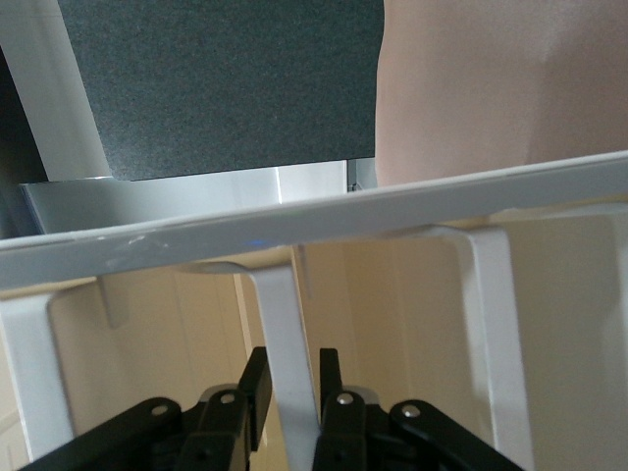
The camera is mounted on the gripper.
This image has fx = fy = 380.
The spot at x=479, y=413 and the spot at x=525, y=150: how much farther off is the second one? Reply in plain English.
Answer: The depth gap between the spot at x=479, y=413 and the farther spot at x=525, y=150 is 105 mm.
Can you tell how far the spot at x=71, y=251 is from the camera? Reply in plain English.
Answer: From the lens, the spot at x=71, y=251 is about 103 mm away.
Distance from camera to the white upright handle bar at x=280, y=325: does it exceed 70 mm? Answer yes or no.
Answer: Yes.
Who's farther from the camera here, the spot at x=324, y=360 or the spot at x=522, y=78? Reply in plain English.
Answer: Between the spot at x=324, y=360 and the spot at x=522, y=78, the object deeper in the scene is the spot at x=522, y=78.
Depth to the spot at x=415, y=187, please. Reply in plain English.
Answer: Looking through the camera, the spot at x=415, y=187 is about 108 mm away.
Distance of the spot at x=522, y=78 relative to the spot at x=415, y=187? Reply in plain English.
Answer: The distance separating the spot at x=415, y=187 and the spot at x=522, y=78 is roughly 182 mm.
What is the depth value of the spot at x=137, y=250? Reply in plain English.
Answer: The spot at x=137, y=250 appears at a camera distance of 104 mm.
